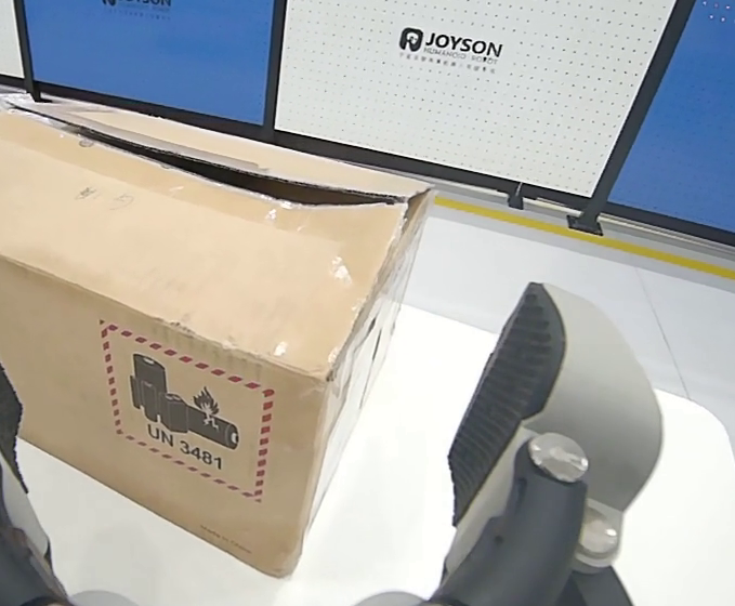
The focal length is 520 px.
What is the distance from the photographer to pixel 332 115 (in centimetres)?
244.7

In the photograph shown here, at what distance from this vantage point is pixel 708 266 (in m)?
2.27

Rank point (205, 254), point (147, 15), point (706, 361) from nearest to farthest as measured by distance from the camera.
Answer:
point (205, 254)
point (706, 361)
point (147, 15)

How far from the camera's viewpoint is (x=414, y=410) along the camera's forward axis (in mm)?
445

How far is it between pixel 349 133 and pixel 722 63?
146.0 centimetres

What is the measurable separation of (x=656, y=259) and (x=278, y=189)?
225.2 centimetres

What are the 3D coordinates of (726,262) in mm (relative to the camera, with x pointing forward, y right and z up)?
(2350, 1436, 151)

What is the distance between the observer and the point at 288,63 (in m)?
2.34

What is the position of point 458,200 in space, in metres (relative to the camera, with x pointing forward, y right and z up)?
(2.365, 0.376, 0.417)

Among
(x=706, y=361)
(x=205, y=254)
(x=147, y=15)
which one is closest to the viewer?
(x=205, y=254)

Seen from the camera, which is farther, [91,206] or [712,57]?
[712,57]

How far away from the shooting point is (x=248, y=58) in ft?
7.62

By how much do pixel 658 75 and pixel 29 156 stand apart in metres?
2.35

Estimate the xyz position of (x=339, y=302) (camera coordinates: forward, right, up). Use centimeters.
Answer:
(24.9, -1.5, -0.3)

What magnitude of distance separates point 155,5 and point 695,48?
2.25 metres

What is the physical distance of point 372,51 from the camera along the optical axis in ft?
7.41

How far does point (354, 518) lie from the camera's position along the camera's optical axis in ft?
1.17

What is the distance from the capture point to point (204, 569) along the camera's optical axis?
30.8cm

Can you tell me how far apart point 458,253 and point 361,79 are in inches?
37.73

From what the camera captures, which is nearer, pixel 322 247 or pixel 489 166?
pixel 322 247

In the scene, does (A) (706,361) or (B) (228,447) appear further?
(A) (706,361)

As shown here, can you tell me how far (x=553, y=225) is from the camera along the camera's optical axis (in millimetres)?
2326

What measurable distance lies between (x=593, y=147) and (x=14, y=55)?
2945mm
